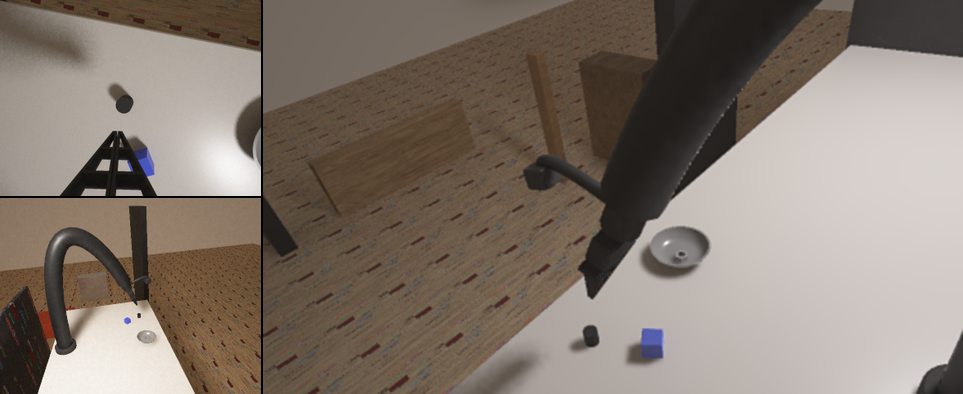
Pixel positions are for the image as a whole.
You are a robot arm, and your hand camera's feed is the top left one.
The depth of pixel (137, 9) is 0.998 m.
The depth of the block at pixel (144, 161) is 0.192 m.
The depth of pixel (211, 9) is 0.953 m.
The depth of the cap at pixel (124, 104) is 0.188 m.
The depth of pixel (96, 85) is 0.209 m.
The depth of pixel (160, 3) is 0.978 m.
